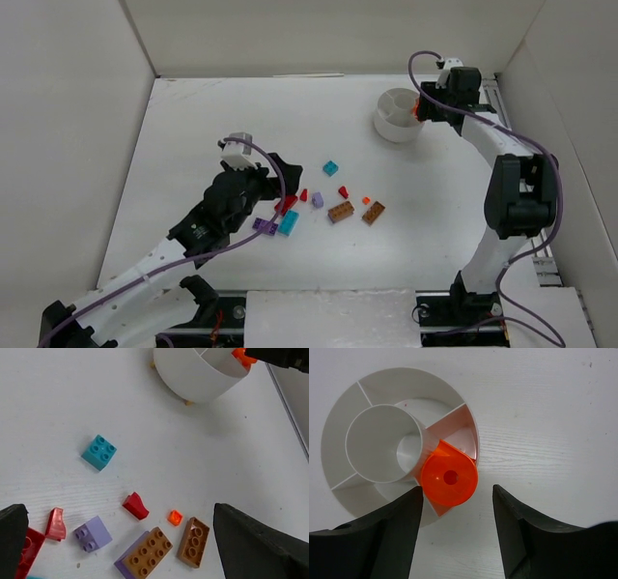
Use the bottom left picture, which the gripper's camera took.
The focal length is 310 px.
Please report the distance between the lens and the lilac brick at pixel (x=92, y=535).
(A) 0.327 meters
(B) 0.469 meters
A
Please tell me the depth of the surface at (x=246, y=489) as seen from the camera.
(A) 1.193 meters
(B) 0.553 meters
B
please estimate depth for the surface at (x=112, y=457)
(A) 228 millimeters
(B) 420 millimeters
B
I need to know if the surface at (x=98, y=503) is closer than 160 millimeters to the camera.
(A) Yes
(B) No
B
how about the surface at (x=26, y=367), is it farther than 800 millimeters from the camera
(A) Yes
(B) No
B
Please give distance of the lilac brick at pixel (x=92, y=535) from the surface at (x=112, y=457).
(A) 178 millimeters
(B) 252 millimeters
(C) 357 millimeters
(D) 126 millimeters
D
